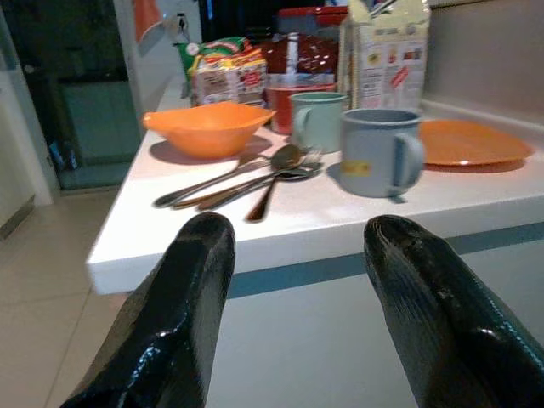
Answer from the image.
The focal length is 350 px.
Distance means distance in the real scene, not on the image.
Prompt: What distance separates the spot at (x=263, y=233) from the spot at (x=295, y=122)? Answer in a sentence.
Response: Between the spot at (x=263, y=233) and the spot at (x=295, y=122), the distance is 24.0 cm.

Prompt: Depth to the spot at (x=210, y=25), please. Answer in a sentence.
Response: The distance between the camera and the spot at (x=210, y=25) comes out to 75.5 cm.

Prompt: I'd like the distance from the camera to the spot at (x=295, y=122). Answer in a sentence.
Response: The z-distance from the camera to the spot at (x=295, y=122) is 49.3 cm.

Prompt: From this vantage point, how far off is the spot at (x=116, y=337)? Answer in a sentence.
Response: The distance between the camera and the spot at (x=116, y=337) comes out to 5.9 cm.

